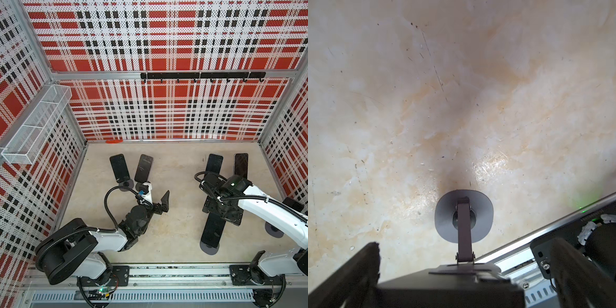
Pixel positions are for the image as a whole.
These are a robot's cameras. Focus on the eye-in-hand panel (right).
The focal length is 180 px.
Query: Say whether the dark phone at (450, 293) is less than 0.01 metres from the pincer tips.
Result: no
